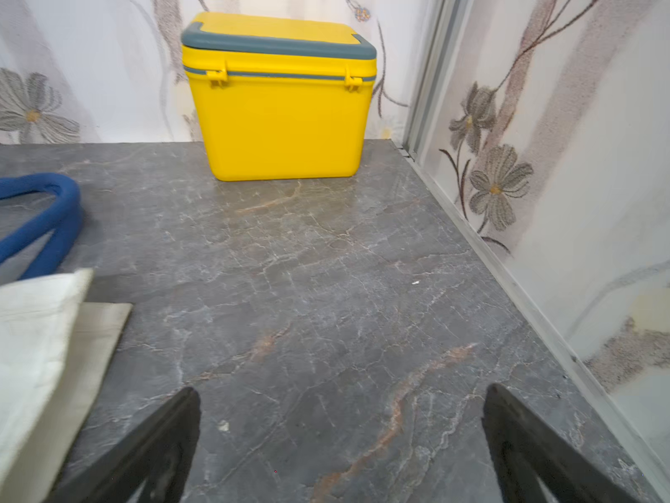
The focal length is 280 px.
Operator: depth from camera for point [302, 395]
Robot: 219 mm
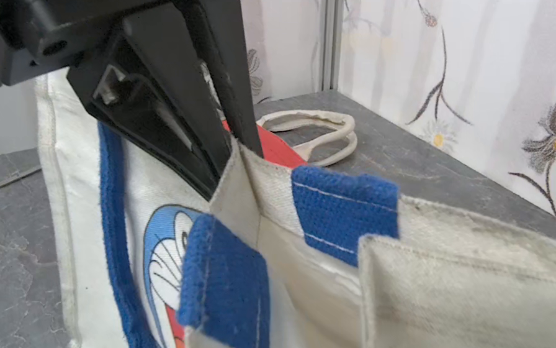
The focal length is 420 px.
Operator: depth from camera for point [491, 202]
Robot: 553 mm
